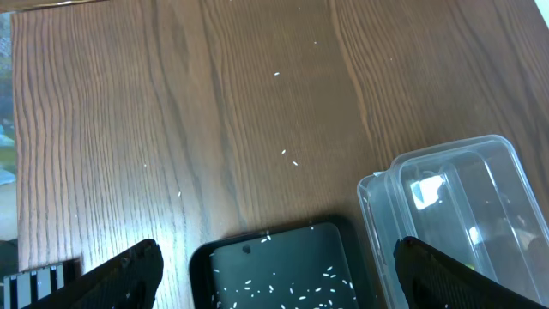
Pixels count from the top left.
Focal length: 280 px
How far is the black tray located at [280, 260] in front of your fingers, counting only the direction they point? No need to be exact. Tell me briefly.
Approx. 17 cm.

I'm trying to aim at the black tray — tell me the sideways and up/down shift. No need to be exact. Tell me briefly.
Shift 1 cm to the right and 19 cm down.

